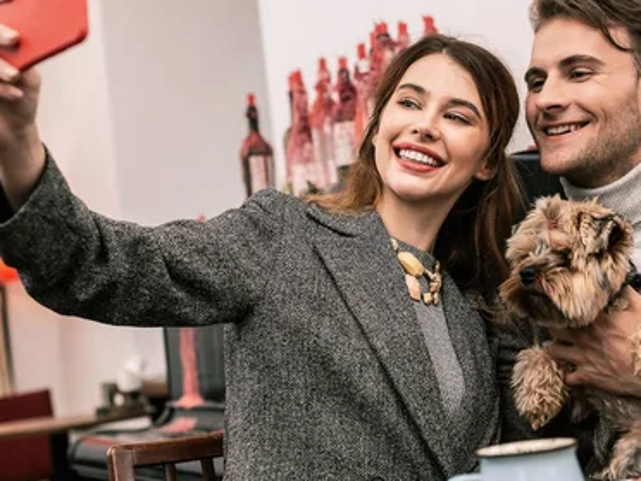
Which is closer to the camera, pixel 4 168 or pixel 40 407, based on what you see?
pixel 4 168

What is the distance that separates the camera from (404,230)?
2167 millimetres

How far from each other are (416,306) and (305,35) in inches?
91.1

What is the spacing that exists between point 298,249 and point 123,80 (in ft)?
14.6

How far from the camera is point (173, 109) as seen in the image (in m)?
6.35

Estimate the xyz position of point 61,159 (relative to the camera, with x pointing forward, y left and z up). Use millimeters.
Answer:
(6796, 1498, 470)

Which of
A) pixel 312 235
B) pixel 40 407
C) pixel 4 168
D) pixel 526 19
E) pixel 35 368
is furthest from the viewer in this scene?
pixel 35 368

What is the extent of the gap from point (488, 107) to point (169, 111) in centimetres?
429

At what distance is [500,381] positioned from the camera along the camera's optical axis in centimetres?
227

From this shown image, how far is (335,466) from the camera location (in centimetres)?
182

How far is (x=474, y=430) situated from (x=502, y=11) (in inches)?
64.3

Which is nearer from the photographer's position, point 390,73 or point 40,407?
point 390,73

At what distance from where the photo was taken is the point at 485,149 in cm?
224

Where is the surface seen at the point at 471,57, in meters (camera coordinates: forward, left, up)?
(2.23, -0.29, 0.36)

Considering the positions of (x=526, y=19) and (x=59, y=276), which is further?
(x=526, y=19)

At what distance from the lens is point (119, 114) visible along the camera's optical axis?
618 cm

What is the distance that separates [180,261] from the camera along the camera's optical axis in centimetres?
170

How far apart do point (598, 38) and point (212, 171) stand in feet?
14.3

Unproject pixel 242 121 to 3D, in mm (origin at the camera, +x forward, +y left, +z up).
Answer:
(6535, 440, 669)

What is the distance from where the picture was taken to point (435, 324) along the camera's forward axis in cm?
206

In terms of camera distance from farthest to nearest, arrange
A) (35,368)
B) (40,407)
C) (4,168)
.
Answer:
1. (35,368)
2. (40,407)
3. (4,168)

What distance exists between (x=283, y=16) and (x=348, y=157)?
0.81 metres

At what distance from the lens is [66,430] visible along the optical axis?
493 cm
